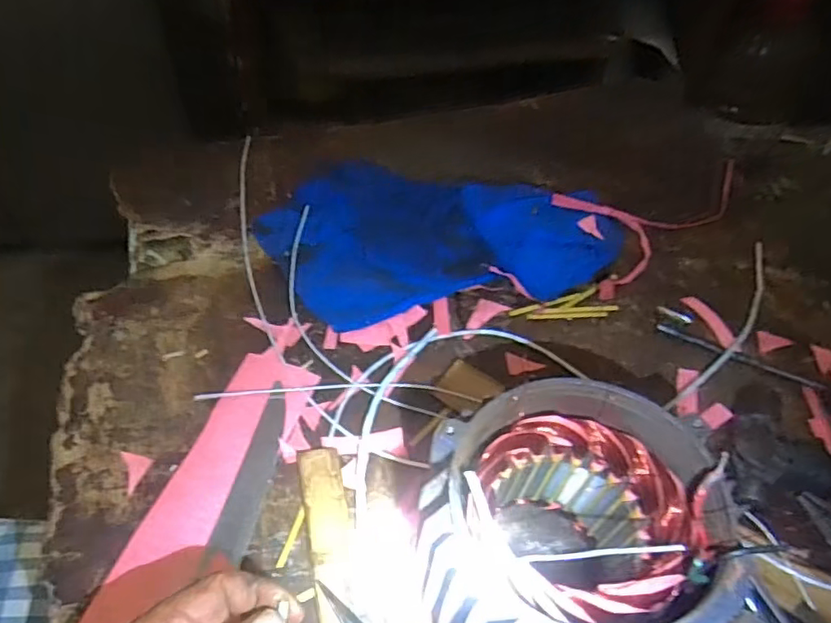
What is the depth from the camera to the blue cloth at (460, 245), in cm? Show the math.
Opposite edges: (280, 266), (601, 216)
Actual size across the line of sight ≈ 33.6 cm
Apparent size = √((601 - 280)² + (266 - 216)²) = 325 px
Focal length ≈ 580 px
Distance = focal length · actual size / apparent size = 580 · 33.6 / 325 = 60.0 cm
